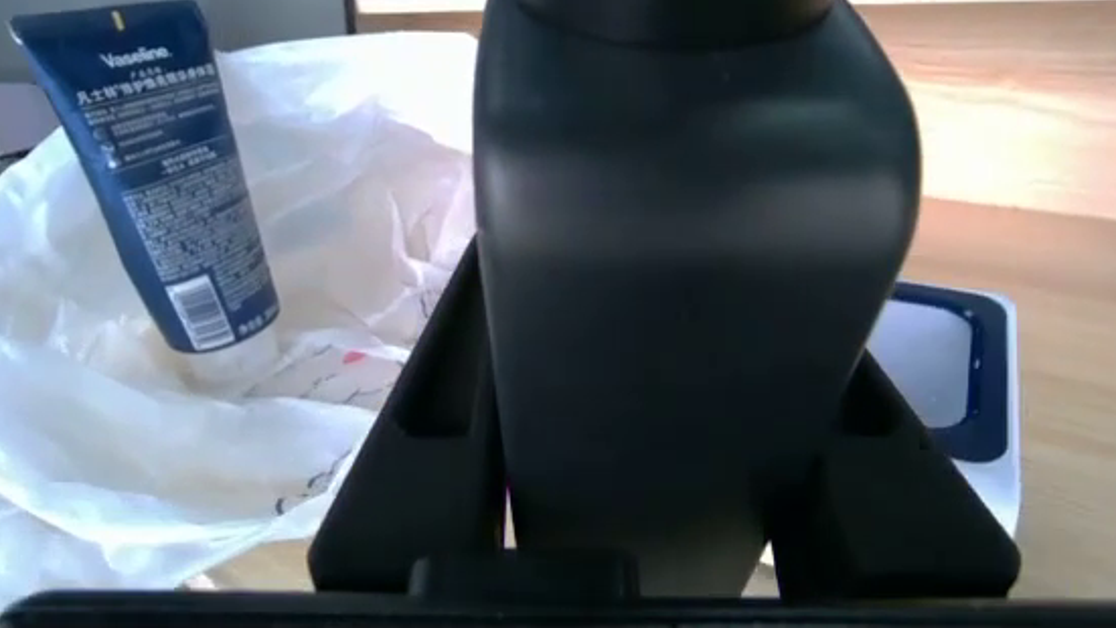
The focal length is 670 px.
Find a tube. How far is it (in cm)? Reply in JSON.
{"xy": [122, 59], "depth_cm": 32.1}
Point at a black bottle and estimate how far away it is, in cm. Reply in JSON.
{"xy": [697, 159], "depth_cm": 5.1}
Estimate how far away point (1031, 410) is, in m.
0.312
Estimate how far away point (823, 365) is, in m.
0.063
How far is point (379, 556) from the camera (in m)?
0.065
